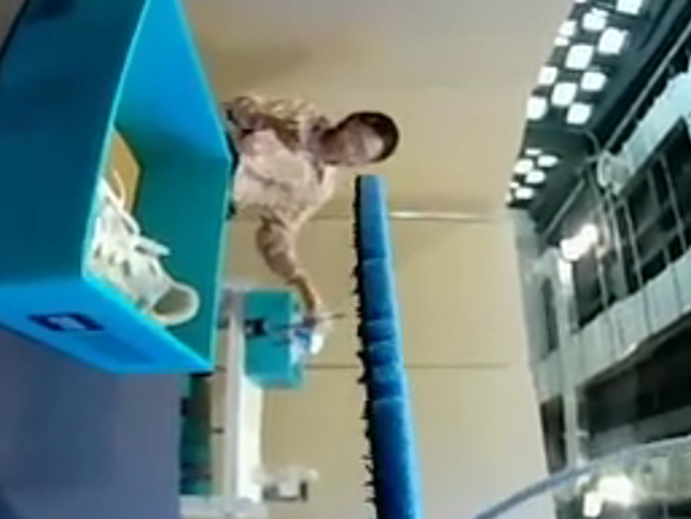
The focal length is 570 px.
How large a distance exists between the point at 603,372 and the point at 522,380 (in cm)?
449.8

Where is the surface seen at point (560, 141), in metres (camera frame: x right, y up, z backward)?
(2.623, 1.577, -6.715)

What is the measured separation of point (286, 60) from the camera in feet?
7.43

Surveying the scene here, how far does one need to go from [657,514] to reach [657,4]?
548.1 centimetres

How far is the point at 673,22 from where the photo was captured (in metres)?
5.05

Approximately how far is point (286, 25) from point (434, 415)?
1.71 m

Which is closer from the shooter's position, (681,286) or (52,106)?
(52,106)

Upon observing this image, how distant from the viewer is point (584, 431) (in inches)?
246.30

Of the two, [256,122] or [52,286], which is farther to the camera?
[256,122]

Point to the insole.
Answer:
(377, 423)

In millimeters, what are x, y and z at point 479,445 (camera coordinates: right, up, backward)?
(559, -769, -2235)

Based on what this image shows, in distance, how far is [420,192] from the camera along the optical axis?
2992 millimetres

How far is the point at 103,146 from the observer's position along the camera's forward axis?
0.37 metres

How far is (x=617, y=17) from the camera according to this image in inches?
202.14

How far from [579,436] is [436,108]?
5195mm

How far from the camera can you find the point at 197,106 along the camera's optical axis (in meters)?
0.66

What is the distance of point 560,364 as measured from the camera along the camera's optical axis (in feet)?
21.93

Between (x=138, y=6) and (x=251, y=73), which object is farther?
(x=251, y=73)
